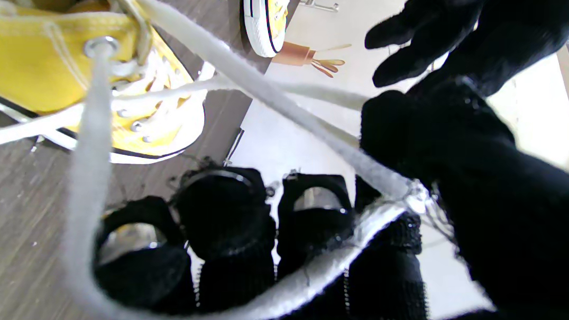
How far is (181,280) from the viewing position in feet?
0.214

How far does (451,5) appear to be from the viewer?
6.02 inches

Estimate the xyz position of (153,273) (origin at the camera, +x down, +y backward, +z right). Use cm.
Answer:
(2.5, -6.2, -2.9)

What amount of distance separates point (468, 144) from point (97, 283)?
3.40 inches

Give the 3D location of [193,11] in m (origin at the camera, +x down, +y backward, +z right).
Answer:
(-0.142, -0.274, -0.087)

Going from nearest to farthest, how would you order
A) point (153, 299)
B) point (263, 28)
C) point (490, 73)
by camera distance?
point (153, 299) → point (490, 73) → point (263, 28)

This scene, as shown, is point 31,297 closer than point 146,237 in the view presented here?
No

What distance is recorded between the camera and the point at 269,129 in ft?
1.765

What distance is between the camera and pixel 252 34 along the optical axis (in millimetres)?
404

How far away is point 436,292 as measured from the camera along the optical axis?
0.385 metres

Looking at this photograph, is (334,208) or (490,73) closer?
(334,208)

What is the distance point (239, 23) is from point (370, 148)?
0.376 m

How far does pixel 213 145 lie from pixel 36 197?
28.4 cm

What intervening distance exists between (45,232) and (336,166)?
40.3 centimetres

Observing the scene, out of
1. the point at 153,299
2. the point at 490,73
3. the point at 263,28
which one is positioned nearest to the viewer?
the point at 153,299

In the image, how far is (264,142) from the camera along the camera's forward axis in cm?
52.5

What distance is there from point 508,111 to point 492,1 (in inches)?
19.65

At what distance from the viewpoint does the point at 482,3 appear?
151 mm

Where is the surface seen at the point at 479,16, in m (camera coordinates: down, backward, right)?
(-0.074, -0.151, 0.100)

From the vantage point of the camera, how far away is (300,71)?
0.594m

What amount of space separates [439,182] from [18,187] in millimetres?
200

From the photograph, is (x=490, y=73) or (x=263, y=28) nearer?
(x=490, y=73)

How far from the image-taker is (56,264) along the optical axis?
197 millimetres
